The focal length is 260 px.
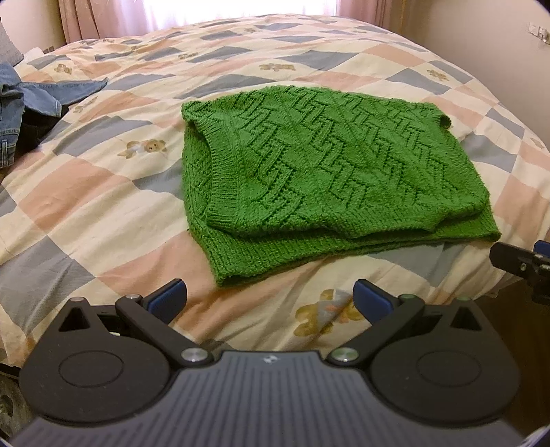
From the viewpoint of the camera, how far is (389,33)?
943 millimetres

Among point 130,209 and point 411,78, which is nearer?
point 130,209

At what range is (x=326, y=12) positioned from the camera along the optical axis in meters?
1.535

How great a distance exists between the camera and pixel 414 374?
4.6 centimetres

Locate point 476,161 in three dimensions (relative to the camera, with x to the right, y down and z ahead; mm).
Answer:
(345, -93, 315)

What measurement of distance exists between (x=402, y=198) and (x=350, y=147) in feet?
0.285

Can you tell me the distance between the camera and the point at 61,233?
22.6cm

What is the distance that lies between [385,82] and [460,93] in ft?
0.880

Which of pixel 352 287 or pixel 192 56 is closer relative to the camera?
pixel 352 287

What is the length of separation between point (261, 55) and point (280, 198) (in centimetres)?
54.6

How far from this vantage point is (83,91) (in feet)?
1.751

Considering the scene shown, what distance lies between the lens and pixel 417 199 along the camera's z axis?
241 millimetres

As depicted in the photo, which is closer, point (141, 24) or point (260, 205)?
point (260, 205)

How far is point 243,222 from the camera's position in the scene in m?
0.217

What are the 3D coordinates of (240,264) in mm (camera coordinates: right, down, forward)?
(-24, 38, 201)

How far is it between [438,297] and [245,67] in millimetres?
578

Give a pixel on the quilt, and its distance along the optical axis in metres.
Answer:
[102, 206], 0.255 metres

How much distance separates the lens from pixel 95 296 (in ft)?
0.605
